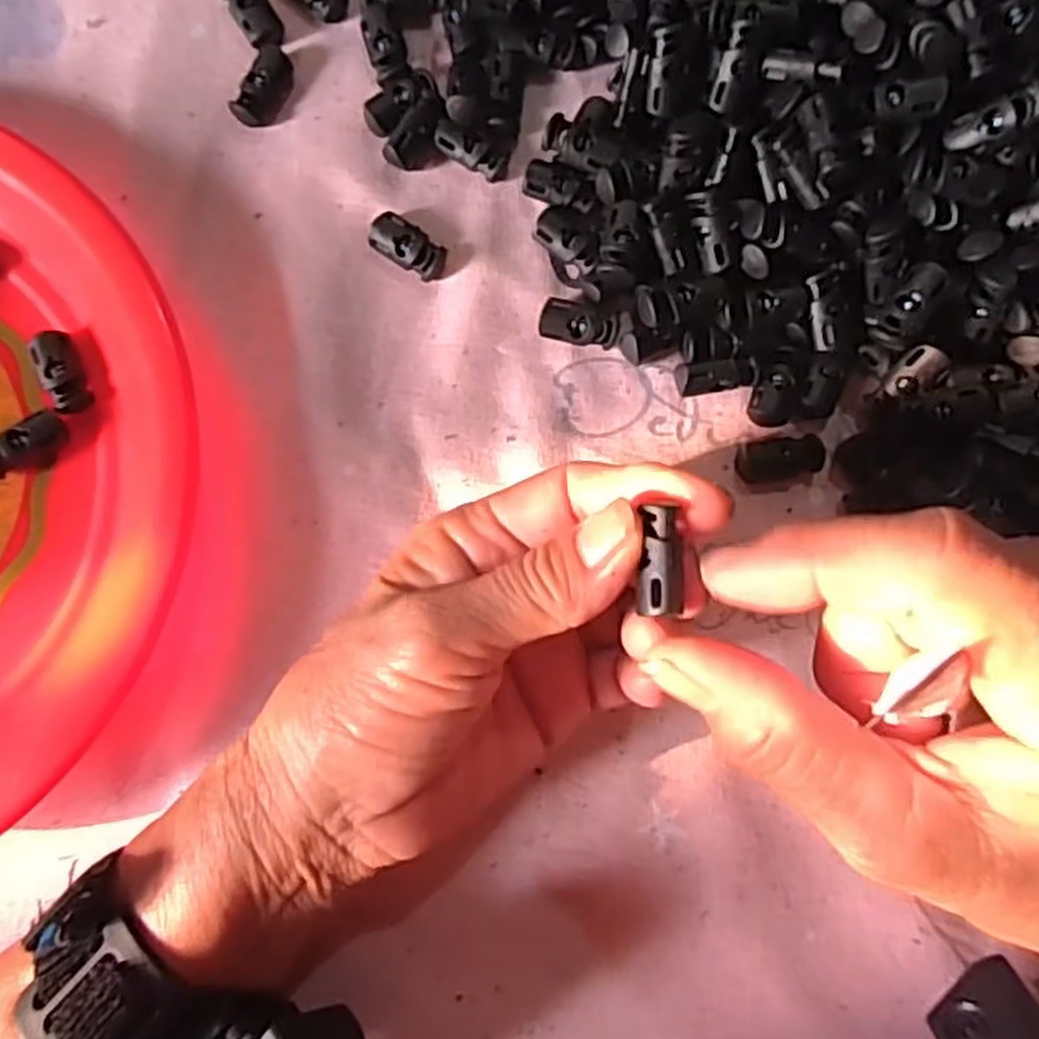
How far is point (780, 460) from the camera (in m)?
0.270
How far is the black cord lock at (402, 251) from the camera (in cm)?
28.2
